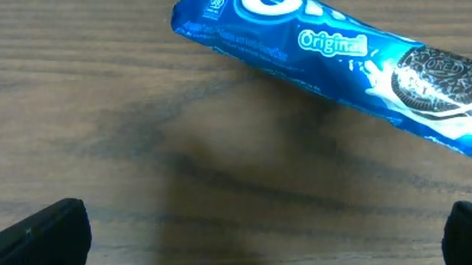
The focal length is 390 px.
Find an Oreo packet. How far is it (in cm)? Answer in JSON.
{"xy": [463, 103], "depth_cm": 16.6}
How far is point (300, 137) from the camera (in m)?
0.203
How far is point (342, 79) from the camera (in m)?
0.179
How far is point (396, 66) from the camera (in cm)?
17.2
